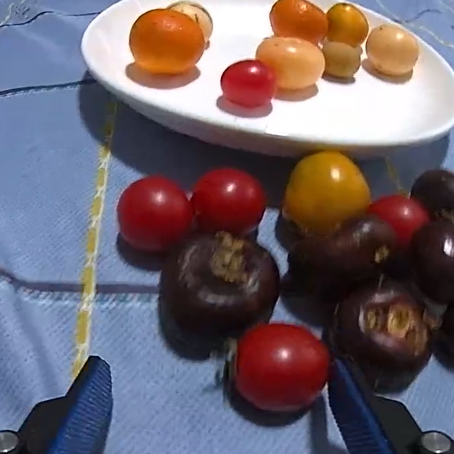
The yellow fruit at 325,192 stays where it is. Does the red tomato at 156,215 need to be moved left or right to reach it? right
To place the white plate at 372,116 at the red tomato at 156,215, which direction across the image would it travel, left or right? left
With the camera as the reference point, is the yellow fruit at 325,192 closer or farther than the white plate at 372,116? closer
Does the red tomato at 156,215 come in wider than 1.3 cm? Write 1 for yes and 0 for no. 1
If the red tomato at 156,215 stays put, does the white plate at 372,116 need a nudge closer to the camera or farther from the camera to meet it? closer
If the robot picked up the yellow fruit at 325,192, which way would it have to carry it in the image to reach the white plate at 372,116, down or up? up
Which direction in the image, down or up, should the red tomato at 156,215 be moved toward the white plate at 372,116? up
